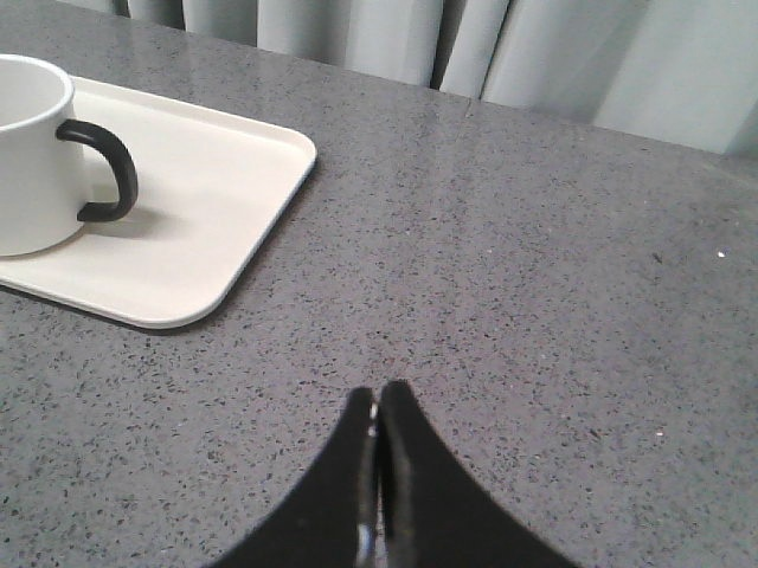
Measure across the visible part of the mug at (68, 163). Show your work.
True span ≈ 9.4 cm
Edge pixels: (68, 76), (68, 237)
Span in the image = 237 − 76 = 161 px
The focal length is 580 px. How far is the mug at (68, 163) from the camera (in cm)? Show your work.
Distance from the camera = focal length × true span / span in the image = 580 × 9.4 / 161 = 33.9 cm
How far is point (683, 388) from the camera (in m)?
0.334
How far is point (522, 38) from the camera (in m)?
0.538
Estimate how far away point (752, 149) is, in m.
0.557
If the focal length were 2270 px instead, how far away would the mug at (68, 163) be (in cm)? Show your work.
Distance from the camera = focal length × true span / span in the image = 2270 × 9.4 / 161 = 132.5 cm
